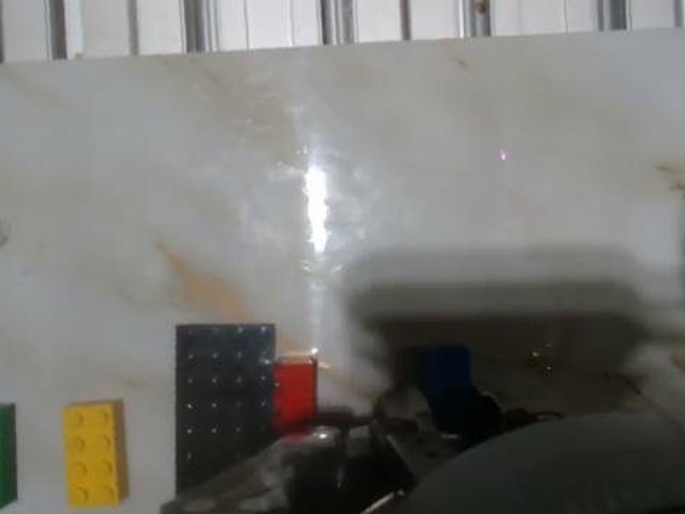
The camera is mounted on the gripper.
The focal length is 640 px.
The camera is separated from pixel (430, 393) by 19.0 cm.
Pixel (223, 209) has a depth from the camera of 21.3 cm.
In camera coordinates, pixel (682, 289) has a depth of 21.4 cm.
